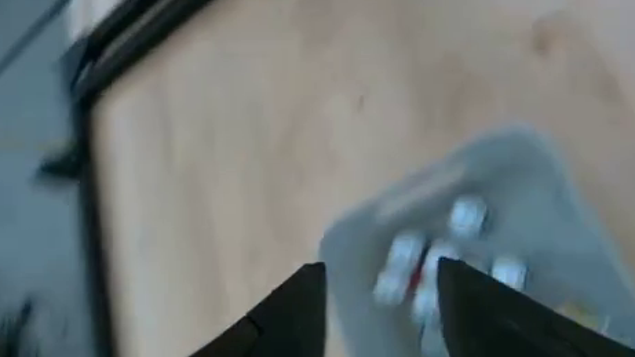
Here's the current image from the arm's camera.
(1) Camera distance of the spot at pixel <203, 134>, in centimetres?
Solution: 43 cm
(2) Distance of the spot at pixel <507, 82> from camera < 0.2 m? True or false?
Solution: false
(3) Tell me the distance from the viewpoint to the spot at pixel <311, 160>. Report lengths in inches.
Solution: 14 in
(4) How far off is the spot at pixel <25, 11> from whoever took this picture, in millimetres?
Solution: 2680 mm
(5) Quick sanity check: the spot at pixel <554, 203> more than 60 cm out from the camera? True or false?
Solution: false
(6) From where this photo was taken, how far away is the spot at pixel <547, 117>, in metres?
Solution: 0.26 m
